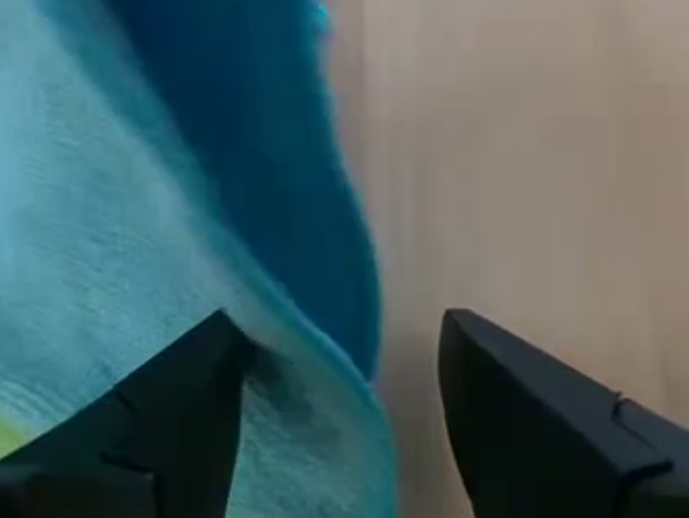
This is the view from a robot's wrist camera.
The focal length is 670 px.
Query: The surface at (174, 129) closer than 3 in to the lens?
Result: no
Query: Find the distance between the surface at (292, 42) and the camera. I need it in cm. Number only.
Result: 13.9
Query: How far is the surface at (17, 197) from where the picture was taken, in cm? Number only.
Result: 14.5
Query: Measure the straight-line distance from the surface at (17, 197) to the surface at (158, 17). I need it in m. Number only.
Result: 0.051
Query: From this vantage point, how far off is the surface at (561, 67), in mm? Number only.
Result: 126
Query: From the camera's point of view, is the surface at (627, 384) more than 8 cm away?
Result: yes
